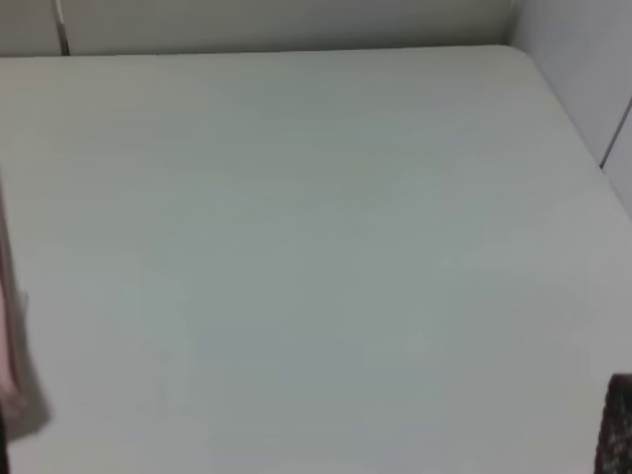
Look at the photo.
**Please verify whether the lens is less than 30 inches from point x=553, y=451.**
Yes.

**Please verify whether the lens is less than 10 inches from point x=479, y=26.**
No.

**Please verify whether the lens is less than 30 inches from point x=275, y=179.**
Yes.

**Please verify whether the lens is less than 50 inches from point x=369, y=106.**
Yes.

**Please verify whether the lens is less than 40 inches from point x=316, y=258.**
Yes.

**Please verify whether the lens is less than 50 inches from point x=487, y=183.**
Yes.

